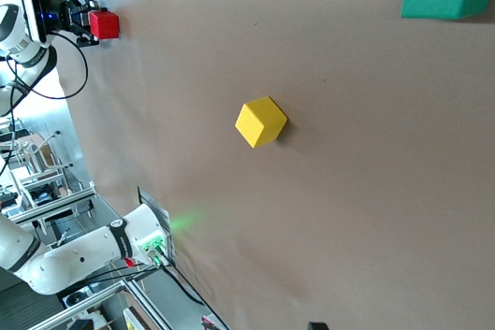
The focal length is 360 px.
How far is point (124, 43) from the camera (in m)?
0.87
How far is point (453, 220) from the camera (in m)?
0.40
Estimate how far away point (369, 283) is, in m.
0.53
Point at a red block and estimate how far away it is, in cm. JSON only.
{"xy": [102, 21], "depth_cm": 82.3}
